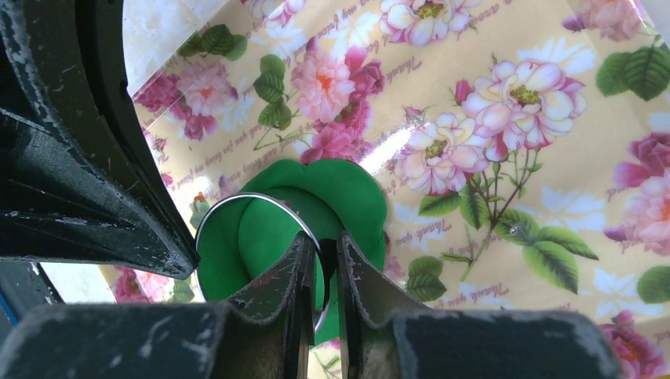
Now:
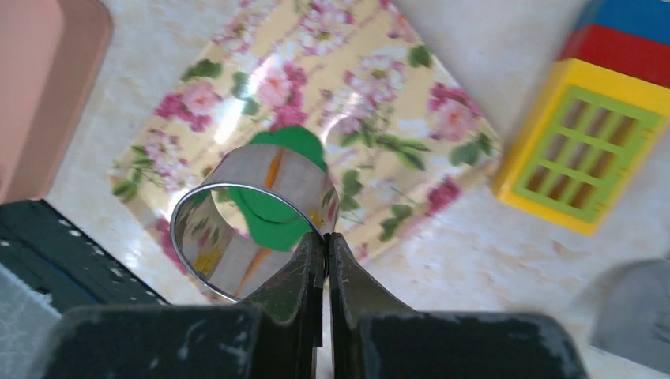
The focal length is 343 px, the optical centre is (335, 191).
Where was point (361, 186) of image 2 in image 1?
[442, 289]
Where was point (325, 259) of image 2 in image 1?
on the gripper
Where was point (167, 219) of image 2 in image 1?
hidden
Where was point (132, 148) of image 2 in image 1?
hidden
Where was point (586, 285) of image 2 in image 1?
out of view
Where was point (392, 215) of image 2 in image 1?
hidden
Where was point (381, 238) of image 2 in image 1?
out of view
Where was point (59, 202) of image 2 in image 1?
hidden
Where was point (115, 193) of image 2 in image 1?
hidden
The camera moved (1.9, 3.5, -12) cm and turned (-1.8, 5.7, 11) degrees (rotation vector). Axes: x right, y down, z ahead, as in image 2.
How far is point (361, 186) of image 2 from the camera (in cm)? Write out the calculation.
Match in image 1: (442, 289)
Lens distortion: small
Corrected for the turn = (442, 289) rotated by (1.8, -5.7, -11) degrees = (420, 257)
Disparity in y = 257 - 186 = 71 px
Pixels from centre = 257 - 191 = 66 px
Depth = (focal length * move down - pixels from centre * move ahead) / disparity = (343 * 3.5 - 66 * (-12)) / 71 = (1200.5 - (-792)) / 71 = 1992.5 / 71 = 28.1 cm
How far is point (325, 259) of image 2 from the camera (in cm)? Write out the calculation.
Match in image 1: it moves with the camera, so can't triangulate
Depth by eye ≈ 11.8 cm
